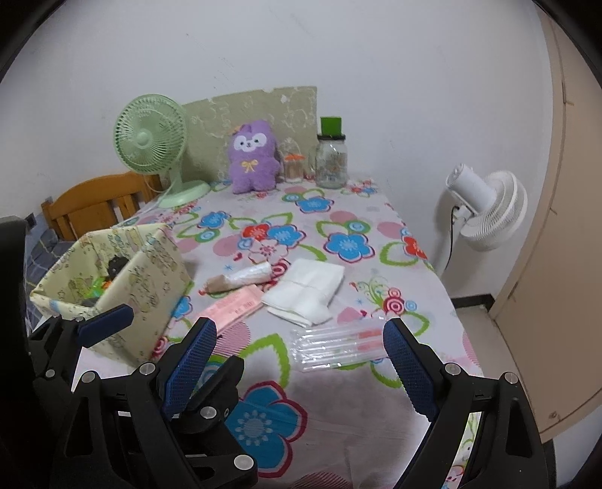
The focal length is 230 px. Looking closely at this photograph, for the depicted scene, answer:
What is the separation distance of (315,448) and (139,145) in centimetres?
65.9

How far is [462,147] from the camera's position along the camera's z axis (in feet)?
1.981

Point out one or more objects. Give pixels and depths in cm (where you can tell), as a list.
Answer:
- clear plastic packet [336, 348]
- flat pink packet [233, 306]: 26.4 cm
- pale patterned fabric box [113, 286]: 16.4 cm
- folded white cloth [307, 292]: 25.6 cm
- purple plush toy [254, 158]: 56.6 cm
- white floor fan [485, 211]: 52.8 cm

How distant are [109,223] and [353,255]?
3.419ft

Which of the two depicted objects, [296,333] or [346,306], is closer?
[296,333]

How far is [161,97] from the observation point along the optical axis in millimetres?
381

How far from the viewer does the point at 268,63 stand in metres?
0.499

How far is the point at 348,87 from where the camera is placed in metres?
0.541

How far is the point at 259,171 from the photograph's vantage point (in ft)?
1.882

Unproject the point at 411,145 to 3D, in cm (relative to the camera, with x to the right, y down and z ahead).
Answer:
(36.7, -36.8, 63.0)

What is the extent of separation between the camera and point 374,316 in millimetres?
255

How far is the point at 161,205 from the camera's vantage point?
586 mm

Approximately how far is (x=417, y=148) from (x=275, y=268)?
64.4 cm

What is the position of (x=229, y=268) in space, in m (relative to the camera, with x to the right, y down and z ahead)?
(-0.106, 0.017, 0.340)

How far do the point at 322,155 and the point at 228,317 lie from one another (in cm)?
46.6

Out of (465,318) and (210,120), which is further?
(465,318)

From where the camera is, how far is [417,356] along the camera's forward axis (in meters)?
0.078

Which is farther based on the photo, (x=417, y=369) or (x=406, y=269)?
(x=406, y=269)
